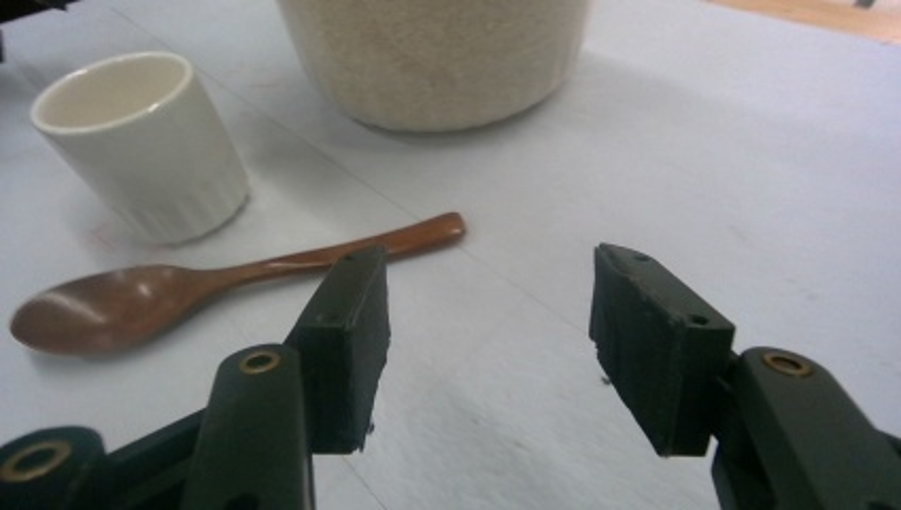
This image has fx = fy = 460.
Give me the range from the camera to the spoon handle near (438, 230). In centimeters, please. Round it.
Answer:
Looks like 21 cm.
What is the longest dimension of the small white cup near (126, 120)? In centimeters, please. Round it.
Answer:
About 9 cm.
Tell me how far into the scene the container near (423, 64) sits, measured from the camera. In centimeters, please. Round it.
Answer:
I'd say 21 cm.
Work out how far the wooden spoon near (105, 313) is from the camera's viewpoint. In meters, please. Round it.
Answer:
Estimated at 0.18 m.
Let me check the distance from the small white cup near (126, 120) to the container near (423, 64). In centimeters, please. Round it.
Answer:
The distance is about 12 cm.
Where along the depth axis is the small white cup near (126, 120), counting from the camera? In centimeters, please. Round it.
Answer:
17 cm.
